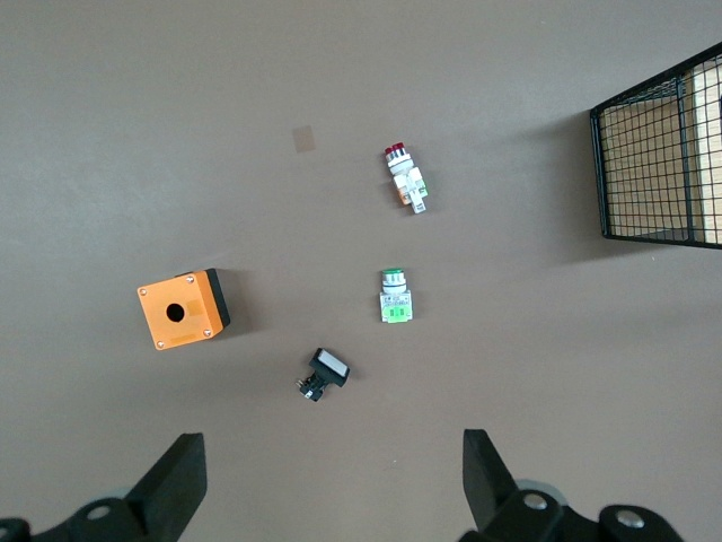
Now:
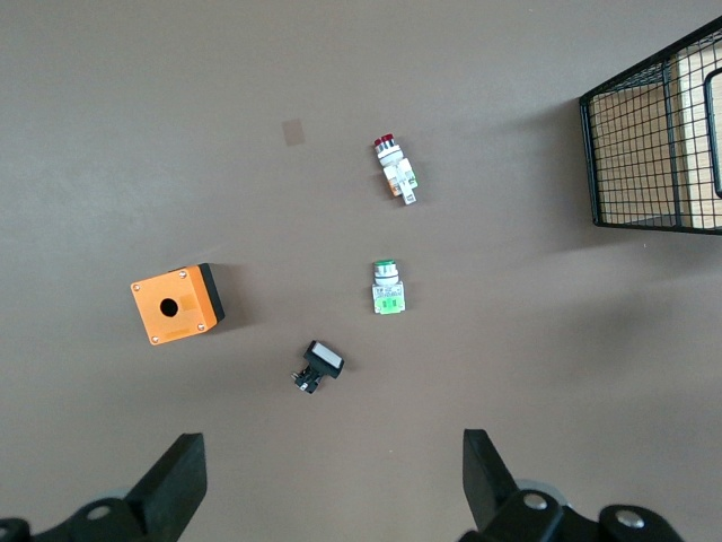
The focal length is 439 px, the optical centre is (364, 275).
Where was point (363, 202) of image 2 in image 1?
[372, 210]
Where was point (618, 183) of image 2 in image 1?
[629, 196]
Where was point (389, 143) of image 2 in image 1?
[400, 152]
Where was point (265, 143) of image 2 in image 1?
[275, 150]
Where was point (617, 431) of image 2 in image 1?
[623, 445]
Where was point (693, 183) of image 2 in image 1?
[706, 198]
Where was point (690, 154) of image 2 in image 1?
[705, 169]
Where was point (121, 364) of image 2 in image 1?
[124, 368]
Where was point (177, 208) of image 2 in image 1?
[185, 212]
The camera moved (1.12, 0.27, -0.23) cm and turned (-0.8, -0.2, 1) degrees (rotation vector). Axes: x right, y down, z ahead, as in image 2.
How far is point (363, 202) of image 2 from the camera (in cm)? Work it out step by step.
Same point in image 1: (372, 210)
Lens distortion: small
With the camera's turn undone = (372, 210) rotated by (0.8, 0.2, -1) degrees = (372, 204)
Disparity in x = 372 - 363 = 9 px, too small to triangulate
Depth ~ 54.0 cm
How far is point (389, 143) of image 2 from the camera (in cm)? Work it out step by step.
Same point in image 1: (400, 152)
Lens distortion: small
With the camera's turn undone = (400, 152) rotated by (0.8, 0.2, -1) degrees = (399, 145)
Disparity in x = 399 - 389 = 10 px
Pixels from centre = 399 - 364 = 35 px
Depth = (focal length * move right - pixels from centre * move ahead) / disparity = (439 * 1.12 - 35 * (-0.23)) / 10 = (491.68 - (-8.05)) / 10 = 499.73 / 10 = 50.0 cm
